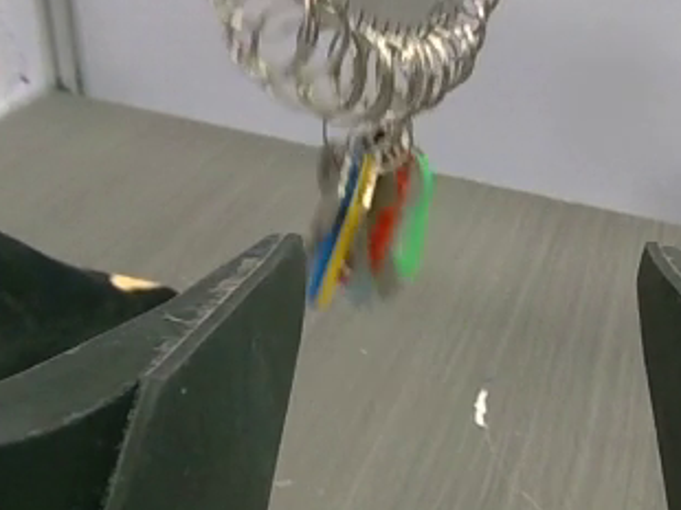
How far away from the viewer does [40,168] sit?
0.815m

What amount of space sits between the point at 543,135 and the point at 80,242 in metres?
0.420

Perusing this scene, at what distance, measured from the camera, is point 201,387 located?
10.0 cm

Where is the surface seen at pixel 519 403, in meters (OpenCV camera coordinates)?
(0.116, 0.096, 0.560)

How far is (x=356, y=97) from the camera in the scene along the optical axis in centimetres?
17.9

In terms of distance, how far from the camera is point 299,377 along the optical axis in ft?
1.922

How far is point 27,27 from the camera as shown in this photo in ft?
3.094

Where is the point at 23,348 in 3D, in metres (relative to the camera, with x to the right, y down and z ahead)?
(-0.163, 0.047, 0.490)

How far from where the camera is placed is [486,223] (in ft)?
2.426

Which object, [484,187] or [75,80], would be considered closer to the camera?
[484,187]

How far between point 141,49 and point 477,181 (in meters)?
0.401

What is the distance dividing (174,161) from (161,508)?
759 millimetres

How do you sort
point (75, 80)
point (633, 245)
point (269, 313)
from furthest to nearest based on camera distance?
point (75, 80) → point (633, 245) → point (269, 313)

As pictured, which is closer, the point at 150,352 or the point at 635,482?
the point at 150,352

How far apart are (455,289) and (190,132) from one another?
13.80 inches

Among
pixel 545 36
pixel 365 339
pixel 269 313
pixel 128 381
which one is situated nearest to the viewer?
pixel 128 381

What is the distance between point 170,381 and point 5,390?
15 mm

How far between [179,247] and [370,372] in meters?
0.209

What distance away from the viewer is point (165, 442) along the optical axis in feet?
0.297

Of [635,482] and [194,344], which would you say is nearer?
[194,344]

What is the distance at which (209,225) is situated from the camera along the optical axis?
0.738 m

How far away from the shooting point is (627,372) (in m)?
0.581

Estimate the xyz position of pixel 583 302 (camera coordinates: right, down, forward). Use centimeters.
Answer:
(18.5, 3.7, 64.6)
